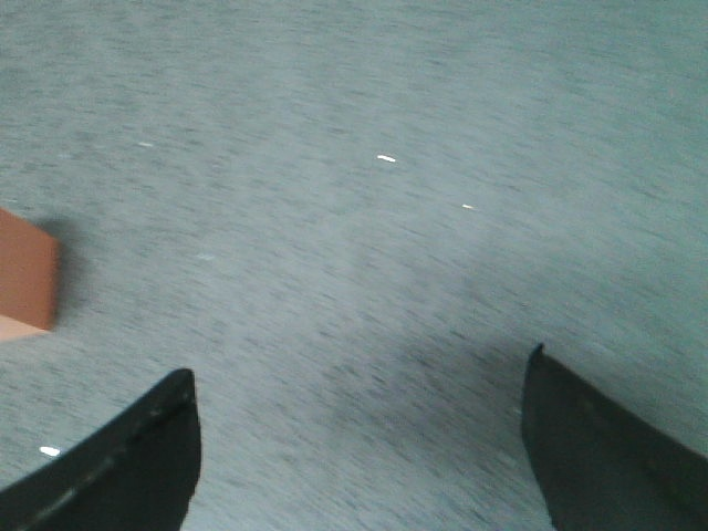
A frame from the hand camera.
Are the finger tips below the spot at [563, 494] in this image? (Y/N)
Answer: N.
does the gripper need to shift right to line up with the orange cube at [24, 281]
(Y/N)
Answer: N
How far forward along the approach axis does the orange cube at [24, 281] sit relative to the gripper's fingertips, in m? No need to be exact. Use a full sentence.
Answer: The along-axis distance from the fingertips to the orange cube at [24, 281] works out to 0.18 m.
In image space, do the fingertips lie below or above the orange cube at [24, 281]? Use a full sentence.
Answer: The fingertips appear below the orange cube at [24, 281] in the picture.
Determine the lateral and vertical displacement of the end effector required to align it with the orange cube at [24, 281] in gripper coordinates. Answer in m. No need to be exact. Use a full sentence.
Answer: The sideways and vertical offset from the gripper's axis to the orange cube at [24, 281] is 0.19 m left and 0.05 m down.
